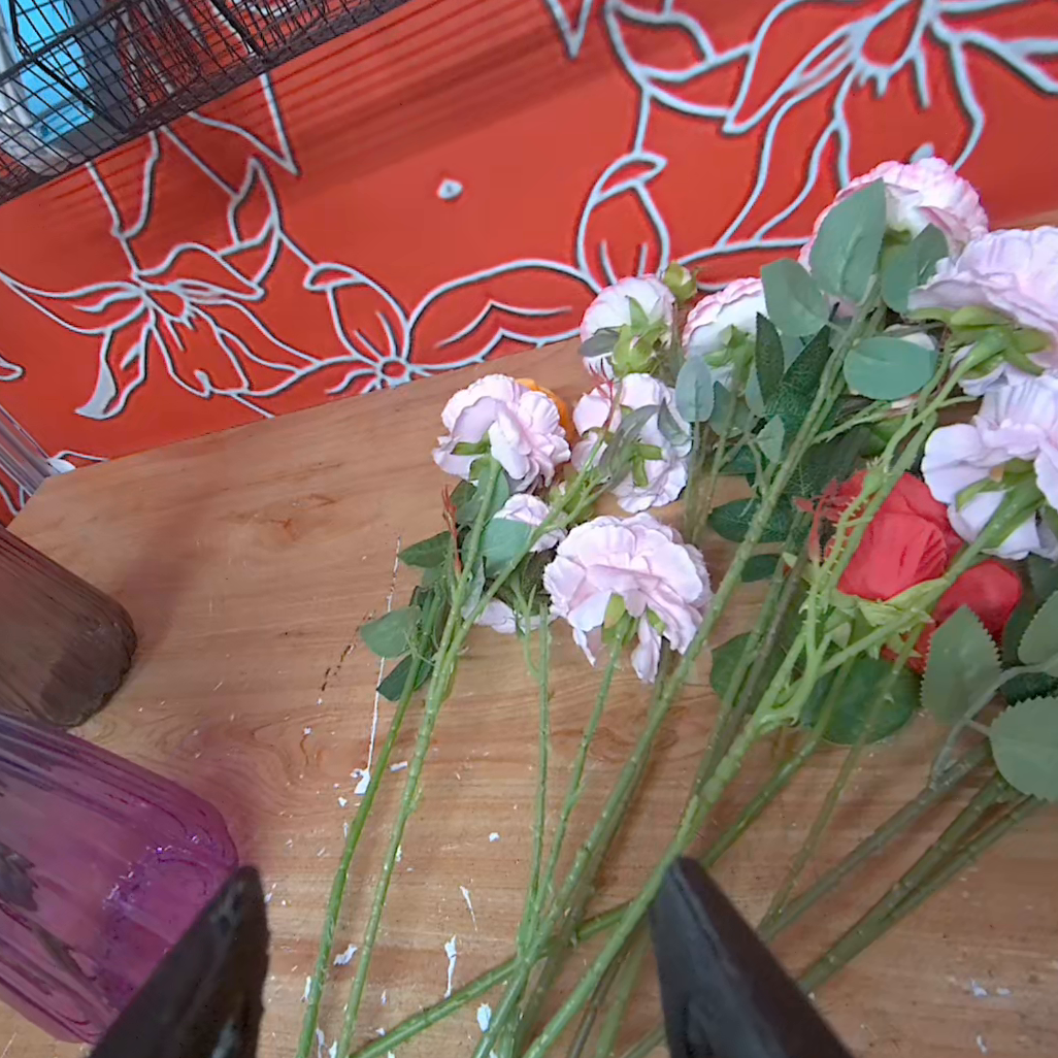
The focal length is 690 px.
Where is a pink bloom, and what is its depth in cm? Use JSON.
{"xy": [630, 560], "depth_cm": 31.8}
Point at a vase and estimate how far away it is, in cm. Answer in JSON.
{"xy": [32, 637], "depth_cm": 45.9}
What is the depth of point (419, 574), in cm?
46.3
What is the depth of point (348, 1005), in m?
0.295
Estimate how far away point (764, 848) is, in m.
0.275
